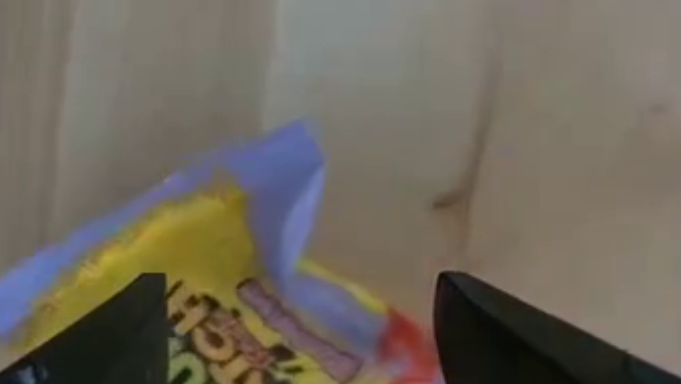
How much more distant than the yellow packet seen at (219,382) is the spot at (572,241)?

Looks like 2.1 centimeters.

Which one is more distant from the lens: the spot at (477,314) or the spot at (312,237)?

I'd go with the spot at (312,237).

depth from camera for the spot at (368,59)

The depth is 13.6 centimeters.

